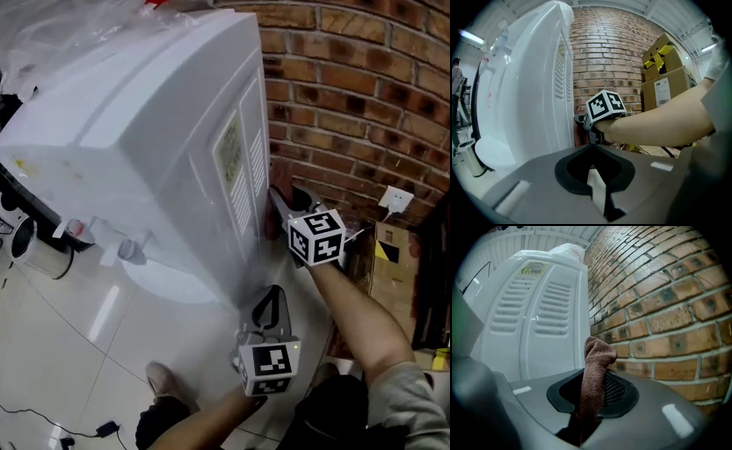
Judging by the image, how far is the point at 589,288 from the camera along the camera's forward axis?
0.45 m

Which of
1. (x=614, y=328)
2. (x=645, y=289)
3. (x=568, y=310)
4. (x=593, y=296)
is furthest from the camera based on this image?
(x=593, y=296)

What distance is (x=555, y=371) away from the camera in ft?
0.27

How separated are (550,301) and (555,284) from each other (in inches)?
1.92

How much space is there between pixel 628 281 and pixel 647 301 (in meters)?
0.12

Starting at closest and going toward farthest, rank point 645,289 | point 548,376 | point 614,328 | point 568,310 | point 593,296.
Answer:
point 548,376, point 568,310, point 645,289, point 614,328, point 593,296

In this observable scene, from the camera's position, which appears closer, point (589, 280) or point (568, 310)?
point (568, 310)

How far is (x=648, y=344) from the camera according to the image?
0.480 feet

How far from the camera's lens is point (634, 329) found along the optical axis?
0.18m

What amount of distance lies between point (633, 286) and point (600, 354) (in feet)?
0.83

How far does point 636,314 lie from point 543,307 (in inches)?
9.29

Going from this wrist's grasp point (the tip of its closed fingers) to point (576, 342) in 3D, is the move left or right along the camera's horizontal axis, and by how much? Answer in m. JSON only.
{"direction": "left", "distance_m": 0.022}

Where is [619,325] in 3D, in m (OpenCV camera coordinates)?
(0.100, -0.039, 0.233)

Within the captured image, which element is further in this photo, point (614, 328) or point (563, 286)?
point (614, 328)

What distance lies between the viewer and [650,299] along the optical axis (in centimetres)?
13.7

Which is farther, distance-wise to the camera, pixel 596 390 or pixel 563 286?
pixel 563 286

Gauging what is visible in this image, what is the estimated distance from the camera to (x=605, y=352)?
0.345 ft

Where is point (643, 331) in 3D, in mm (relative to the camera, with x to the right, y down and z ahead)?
(143, -14, 161)

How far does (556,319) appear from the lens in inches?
3.96

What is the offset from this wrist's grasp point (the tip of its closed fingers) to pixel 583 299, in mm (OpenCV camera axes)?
(-14, -139, 35)

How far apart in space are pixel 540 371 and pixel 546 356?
24mm

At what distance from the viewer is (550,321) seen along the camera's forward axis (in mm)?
95

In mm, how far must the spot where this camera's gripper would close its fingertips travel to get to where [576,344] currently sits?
45

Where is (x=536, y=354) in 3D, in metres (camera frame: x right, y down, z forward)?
(-0.079, 0.026, 0.074)

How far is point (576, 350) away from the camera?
4.27 inches

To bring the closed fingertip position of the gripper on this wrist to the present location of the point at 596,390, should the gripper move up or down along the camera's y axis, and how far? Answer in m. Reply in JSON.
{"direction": "down", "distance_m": 0.022}

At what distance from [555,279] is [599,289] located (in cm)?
30.3
